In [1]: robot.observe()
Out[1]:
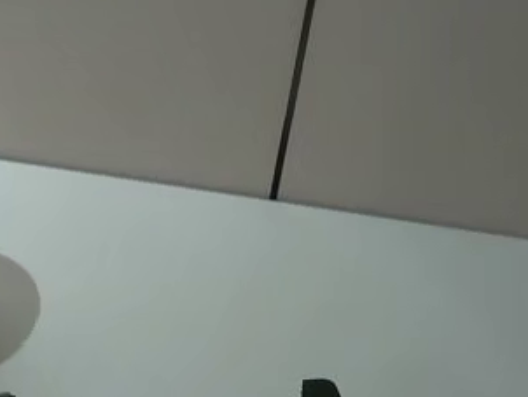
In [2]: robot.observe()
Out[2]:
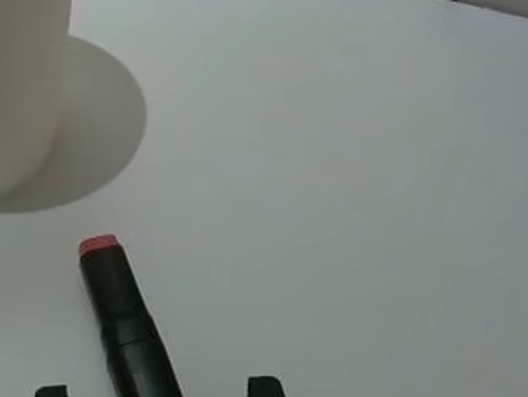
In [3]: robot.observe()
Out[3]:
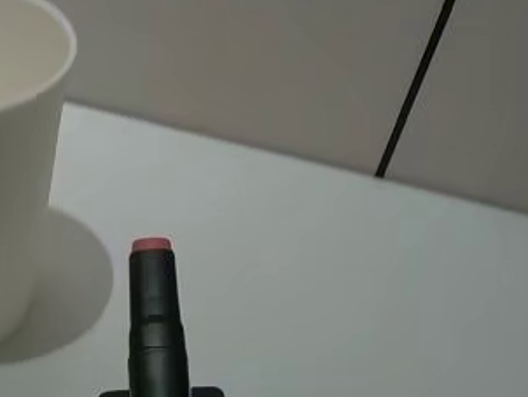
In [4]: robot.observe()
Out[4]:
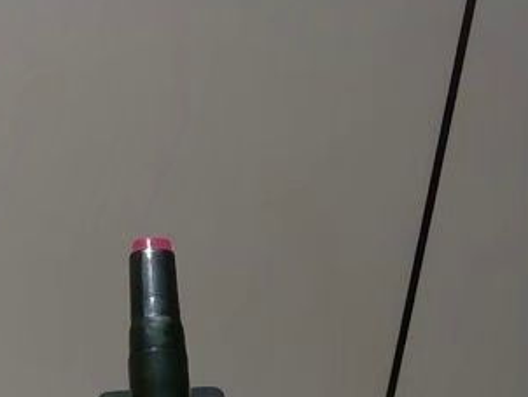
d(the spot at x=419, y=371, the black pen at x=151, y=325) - 224 millimetres.
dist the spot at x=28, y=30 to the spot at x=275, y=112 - 133 millimetres.
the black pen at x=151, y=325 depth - 151 millimetres.
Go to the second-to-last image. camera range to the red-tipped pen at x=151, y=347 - 157 millimetres.
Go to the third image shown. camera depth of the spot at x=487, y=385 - 285 millimetres.
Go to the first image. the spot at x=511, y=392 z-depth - 337 millimetres.
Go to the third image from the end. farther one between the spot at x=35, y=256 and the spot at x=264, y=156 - The spot at x=264, y=156.
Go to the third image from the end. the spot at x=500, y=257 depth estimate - 240 millimetres.
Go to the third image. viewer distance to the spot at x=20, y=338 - 255 millimetres.
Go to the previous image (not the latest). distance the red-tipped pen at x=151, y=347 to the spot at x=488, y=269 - 217 millimetres.
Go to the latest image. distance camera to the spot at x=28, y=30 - 339 millimetres.
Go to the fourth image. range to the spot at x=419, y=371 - 345 millimetres.
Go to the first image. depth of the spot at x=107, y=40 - 371 millimetres.
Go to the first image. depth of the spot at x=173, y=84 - 386 millimetres.
